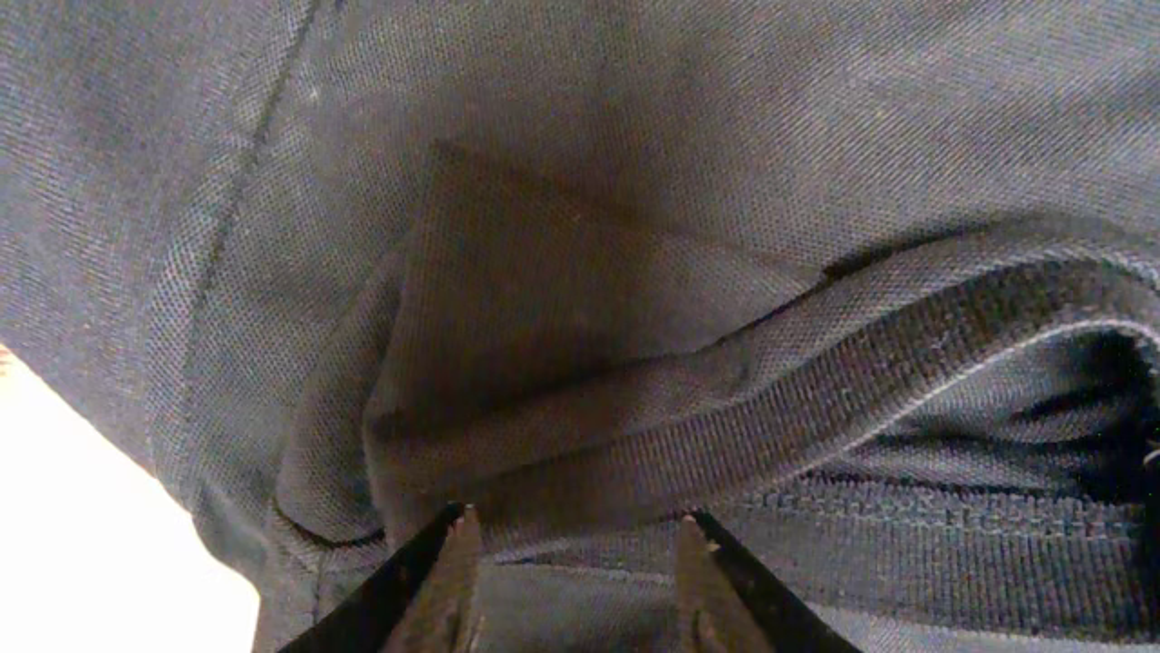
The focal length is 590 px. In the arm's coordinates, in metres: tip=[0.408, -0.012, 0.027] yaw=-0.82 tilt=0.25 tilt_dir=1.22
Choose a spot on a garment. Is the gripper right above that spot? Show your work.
Garment: pixel (589, 263)
Going straight down, the gripper lands at: (582, 512)
Error right in the image ≈ -0.001 m
Error up in the image ≈ 0.040 m
Image right, in the arm's axes = (cos(yaw), sin(yaw)) = (cos(-0.82), sin(-0.82)) = (0.682, -0.731)
Image up, in the arm's axes = (-sin(yaw), cos(yaw)) = (0.731, 0.682)
Move = error right * image right + error up * image up = -0.001 * (0.682, -0.731) + 0.040 * (0.731, 0.682) = (0.029, 0.028) m
New position = tip + move = (0.408, -0.012) + (0.029, 0.028) = (0.437, 0.016) m
Length of the move = sqrt(0.029^2 + 0.028^2) = 0.040 m
Lined up (within 0.02 m)? 0.040 >= 0.02, so no
